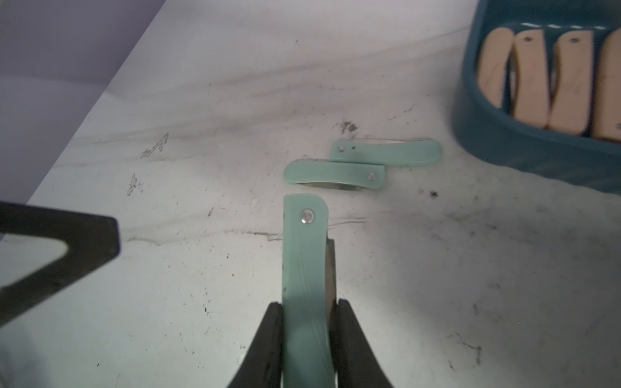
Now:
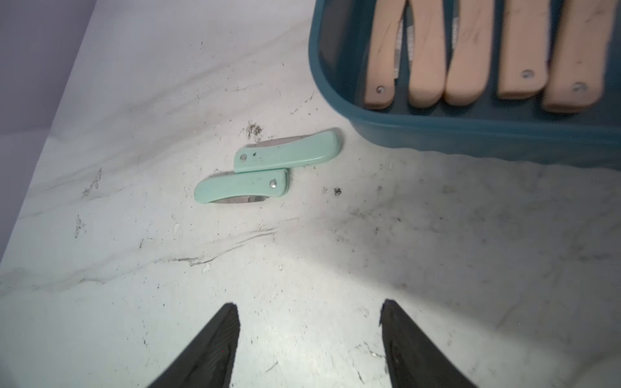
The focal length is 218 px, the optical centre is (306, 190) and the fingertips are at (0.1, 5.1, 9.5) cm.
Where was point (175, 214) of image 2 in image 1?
[254, 189]
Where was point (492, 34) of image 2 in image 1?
[590, 90]
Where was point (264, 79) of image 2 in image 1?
[362, 84]
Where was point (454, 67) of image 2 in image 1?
[556, 109]
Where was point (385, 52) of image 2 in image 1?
[492, 85]
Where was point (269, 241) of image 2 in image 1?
[360, 229]
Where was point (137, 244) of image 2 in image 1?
[206, 212]
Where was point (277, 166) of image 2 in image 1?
[378, 162]
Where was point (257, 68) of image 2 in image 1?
[355, 73]
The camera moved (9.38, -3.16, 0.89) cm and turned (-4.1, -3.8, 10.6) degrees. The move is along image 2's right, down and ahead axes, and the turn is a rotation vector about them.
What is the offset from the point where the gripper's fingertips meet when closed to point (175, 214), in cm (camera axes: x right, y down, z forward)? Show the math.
In image 1: (254, 189)
Lens distortion: small
With the camera's turn undone = (254, 189) rotated by (4.1, 3.8, -10.6) degrees = (268, 182)
Disparity in x = 268 − 175 = 93 px
Pixels from centre = 268 − 306 = -38 px
Depth = (focal length × move right − pixels from centre × move ahead) / disparity = (218 × 9.38 − (-38) × 0.89) / 93 = (2044.84 − (-33.82)) / 93 = 2078.66 / 93 = 22.4 cm
Right of the camera ≈ -13.5 cm
Down from the camera ≈ 2.3 cm
From the fingertips = (right, down, depth) − fingertips = (-13.5, 2.3, 22.4) − (0.1, 5.1, 9.5) = (-13.6, -2.8, 12.9) cm
Would closing now pinch that exact spot? no
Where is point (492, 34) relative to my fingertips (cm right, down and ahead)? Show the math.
In image 1: (590, 90)
Lens distortion: small
With the camera's turn undone = (590, 90) rotated by (4.1, 3.8, -10.6) degrees = (619, -1)
Disparity in x = 619 − 492 = 127 px
Pixels from centre = 619 − 306 = 313 px
Depth = (focal length × move right − pixels from centre × move ahead) / disparity = (218 × 9.38 − 313 × 0.89) / 127 = (2044.84 − 278.57) / 127 = 1766.27 / 127 = 13.9 cm
Right of the camera ≈ 11.9 cm
Down from the camera ≈ -9.3 cm
From the fingertips = (right, down, depth) − fingertips = (11.9, -9.3, 13.9) − (0.1, 5.1, 9.5) = (11.8, -14.4, 4.4) cm
Would closing now pinch that exact spot? no
